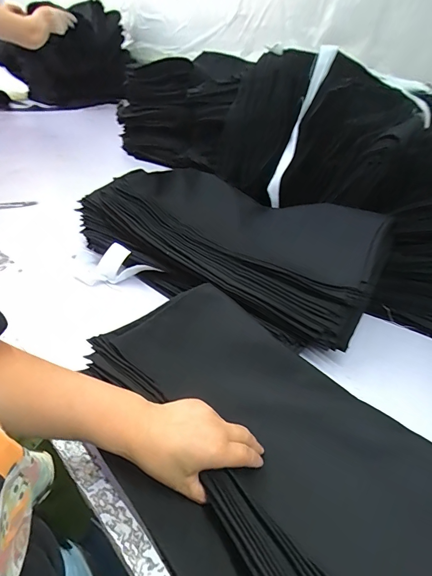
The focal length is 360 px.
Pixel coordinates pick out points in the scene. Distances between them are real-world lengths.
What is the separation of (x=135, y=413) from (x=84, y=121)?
1703 mm

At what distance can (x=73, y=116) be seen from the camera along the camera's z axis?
1.69m

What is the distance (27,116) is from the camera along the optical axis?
1.58 meters

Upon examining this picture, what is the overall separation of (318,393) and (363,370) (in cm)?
14.5

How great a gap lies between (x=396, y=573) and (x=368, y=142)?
65.7 cm

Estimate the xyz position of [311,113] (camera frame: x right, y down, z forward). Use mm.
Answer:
(199, -363, 744)

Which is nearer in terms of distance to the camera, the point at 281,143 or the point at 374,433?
the point at 374,433

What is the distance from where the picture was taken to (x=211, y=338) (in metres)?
0.52

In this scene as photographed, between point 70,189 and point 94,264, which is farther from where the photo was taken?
point 70,189

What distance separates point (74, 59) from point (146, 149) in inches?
28.98

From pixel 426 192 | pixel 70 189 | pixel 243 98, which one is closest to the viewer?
pixel 426 192

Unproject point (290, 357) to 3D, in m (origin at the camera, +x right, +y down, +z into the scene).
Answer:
(0.107, 0.100, 0.517)

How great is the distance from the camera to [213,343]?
0.51 meters

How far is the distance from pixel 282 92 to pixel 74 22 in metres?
1.26

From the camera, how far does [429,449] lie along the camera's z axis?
0.44m

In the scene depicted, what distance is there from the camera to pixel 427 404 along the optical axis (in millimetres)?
551

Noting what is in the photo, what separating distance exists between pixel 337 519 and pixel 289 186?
731 mm

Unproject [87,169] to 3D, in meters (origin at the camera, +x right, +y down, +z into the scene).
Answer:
(-0.526, -0.485, 1.468)

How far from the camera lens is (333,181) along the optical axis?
2.651 ft

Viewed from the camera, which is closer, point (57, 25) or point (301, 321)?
point (301, 321)

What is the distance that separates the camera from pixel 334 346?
0.54 metres

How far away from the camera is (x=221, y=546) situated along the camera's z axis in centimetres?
34.9

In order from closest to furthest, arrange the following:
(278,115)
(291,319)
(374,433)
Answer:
(374,433)
(291,319)
(278,115)
